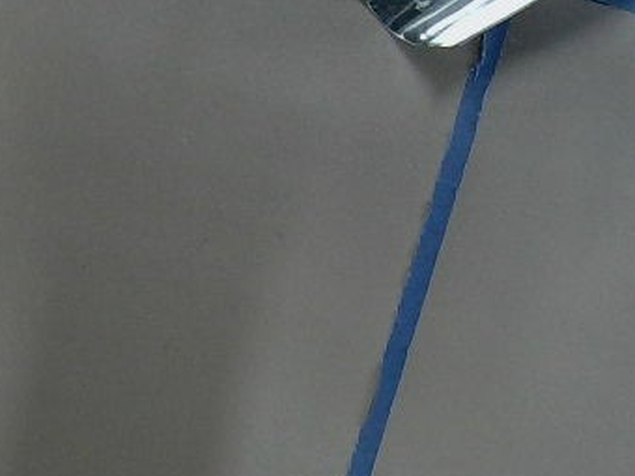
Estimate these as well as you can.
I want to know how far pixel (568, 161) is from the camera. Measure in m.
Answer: I'd estimate 0.367 m.
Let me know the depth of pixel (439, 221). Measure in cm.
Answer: The depth is 37.0 cm.
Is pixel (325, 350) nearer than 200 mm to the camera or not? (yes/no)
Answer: No.
